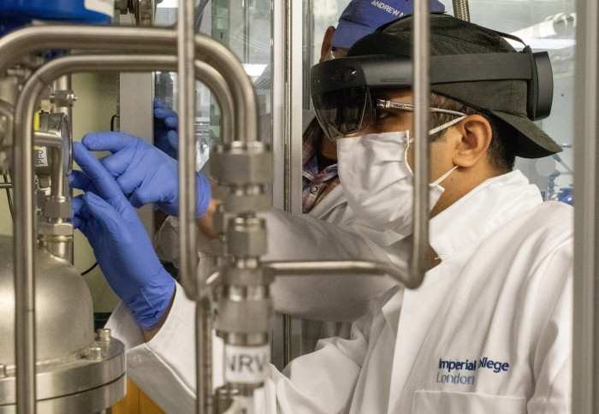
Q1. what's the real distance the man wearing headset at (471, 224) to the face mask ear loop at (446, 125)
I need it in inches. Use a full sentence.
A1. The 3D distance between the man wearing headset at (471, 224) and the face mask ear loop at (446, 125) comes to 4.8 inches.

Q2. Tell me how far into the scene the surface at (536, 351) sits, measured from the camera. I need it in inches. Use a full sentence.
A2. The estimated depth of the surface at (536, 351) from the camera is 38.5 inches.

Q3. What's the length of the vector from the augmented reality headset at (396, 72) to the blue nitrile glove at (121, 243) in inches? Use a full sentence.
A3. The direct distance between the augmented reality headset at (396, 72) and the blue nitrile glove at (121, 243) works out to 14.7 inches.

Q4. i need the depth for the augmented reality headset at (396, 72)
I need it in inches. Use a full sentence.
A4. The distance between the lens and the augmented reality headset at (396, 72) is 44.1 inches.

